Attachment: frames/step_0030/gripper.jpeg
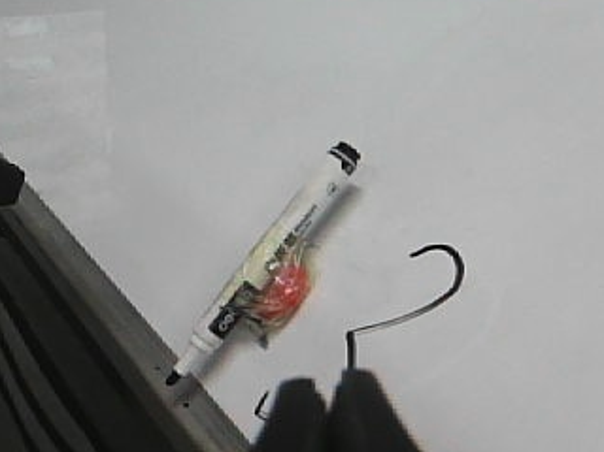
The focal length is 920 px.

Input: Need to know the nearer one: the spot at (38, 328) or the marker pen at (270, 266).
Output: the marker pen at (270, 266)
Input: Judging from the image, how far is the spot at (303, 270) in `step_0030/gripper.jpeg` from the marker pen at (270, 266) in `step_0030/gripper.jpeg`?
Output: 1.8 cm
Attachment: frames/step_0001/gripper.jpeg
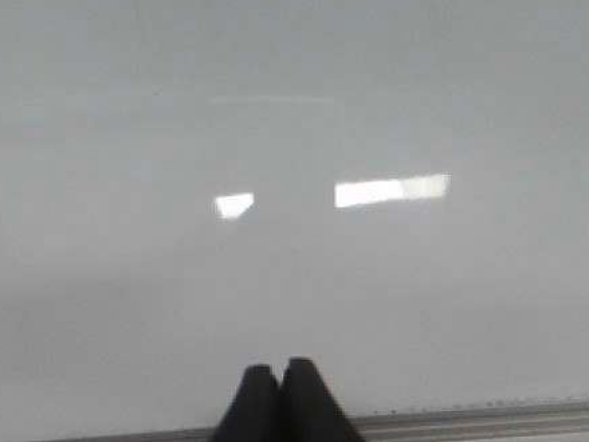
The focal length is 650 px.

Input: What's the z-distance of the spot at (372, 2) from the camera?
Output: 19.8 cm
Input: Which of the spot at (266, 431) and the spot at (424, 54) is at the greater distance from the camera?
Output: the spot at (424, 54)
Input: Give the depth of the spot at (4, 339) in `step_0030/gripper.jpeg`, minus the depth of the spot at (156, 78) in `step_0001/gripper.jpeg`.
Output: 58.7 cm
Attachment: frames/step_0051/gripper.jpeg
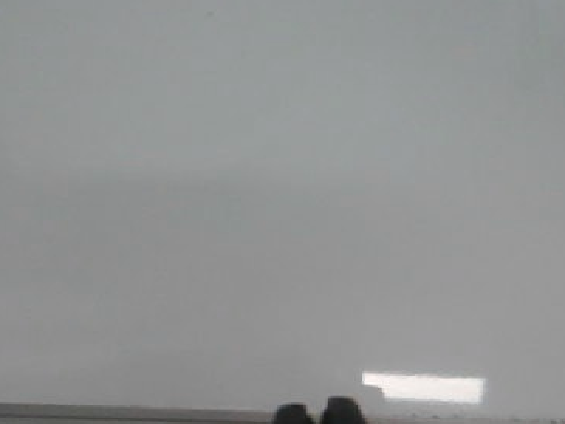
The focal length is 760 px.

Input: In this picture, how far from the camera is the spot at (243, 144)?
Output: 18.9 cm
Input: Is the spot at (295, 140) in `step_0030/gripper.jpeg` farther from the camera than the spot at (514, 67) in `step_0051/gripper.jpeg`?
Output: yes
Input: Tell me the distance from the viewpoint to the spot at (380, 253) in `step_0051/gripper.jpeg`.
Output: 18.5 cm
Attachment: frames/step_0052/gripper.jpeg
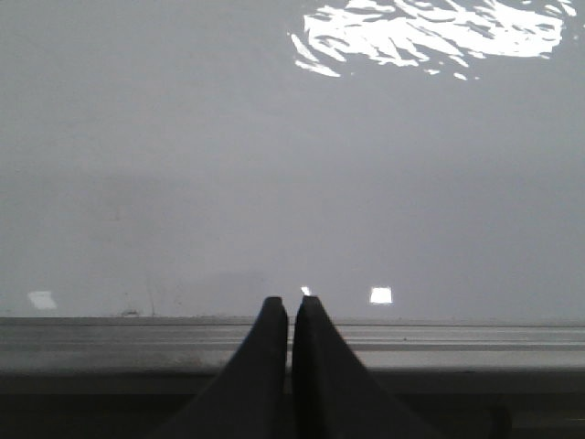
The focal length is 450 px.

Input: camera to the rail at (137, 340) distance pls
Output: 16.1 cm
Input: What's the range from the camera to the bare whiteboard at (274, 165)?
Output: 17.6 cm
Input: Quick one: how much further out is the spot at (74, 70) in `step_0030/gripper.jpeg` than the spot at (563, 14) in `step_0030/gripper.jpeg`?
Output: 25.6 cm
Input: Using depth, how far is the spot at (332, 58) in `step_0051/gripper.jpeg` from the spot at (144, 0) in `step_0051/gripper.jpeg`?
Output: 4.8 cm
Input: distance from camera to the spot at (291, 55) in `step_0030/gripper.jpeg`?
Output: 54.1 cm
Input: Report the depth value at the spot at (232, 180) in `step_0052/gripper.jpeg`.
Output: 17.5 cm
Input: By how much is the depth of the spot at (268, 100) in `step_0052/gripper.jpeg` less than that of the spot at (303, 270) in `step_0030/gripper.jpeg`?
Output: 25.6 cm
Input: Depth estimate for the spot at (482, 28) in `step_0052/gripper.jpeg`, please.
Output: 18.8 cm
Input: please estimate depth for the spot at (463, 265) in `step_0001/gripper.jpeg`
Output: 19.1 cm
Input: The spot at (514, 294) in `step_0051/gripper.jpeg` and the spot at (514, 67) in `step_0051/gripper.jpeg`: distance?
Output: 5.7 cm
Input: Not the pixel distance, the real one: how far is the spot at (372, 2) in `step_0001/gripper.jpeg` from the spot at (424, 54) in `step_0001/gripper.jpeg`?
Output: 2.2 cm
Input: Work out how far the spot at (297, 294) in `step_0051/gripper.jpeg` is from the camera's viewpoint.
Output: 18.5 cm
